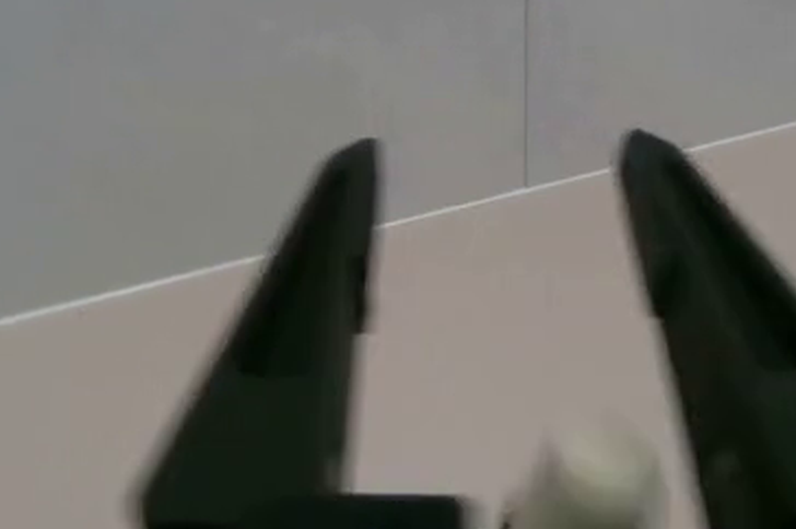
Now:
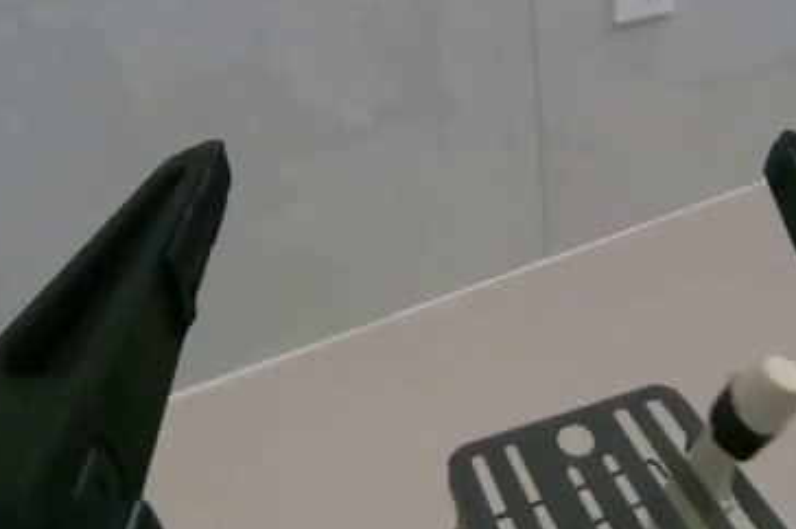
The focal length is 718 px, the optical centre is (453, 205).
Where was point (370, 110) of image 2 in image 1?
out of view
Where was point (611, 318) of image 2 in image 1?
[585, 275]
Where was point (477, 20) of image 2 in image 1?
out of view
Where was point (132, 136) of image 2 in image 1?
out of view
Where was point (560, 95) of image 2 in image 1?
out of view
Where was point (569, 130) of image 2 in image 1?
[568, 28]
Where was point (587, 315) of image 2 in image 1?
[556, 268]
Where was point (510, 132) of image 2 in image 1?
[487, 23]
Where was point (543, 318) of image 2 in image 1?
[500, 265]
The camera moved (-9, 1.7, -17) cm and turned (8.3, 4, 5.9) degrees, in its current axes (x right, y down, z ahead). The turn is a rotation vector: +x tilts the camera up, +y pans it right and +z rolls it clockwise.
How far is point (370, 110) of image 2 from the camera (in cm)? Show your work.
Same point in image 1: out of view, so can't triangulate
Depth by eye ≈ 70.9 cm
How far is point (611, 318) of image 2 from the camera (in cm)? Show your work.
Same point in image 1: (585, 275)
Lens distortion: small
Without the rotation = (585, 275) rotated by (-8.3, -4, -5.9) degrees = (548, 369)
Shift in x = 548 − 611 = -63 px
Pixels from centre = 548 − 453 = 95 px
Depth = (focal length × move right − pixels from centre × move ahead) ÷ shift = (718 × (-9) − 95 × (-17)) ÷ (-63) = (-6462 − (-1615)) ÷ (-63) = -4847 ÷ (-63) = 76.9 cm
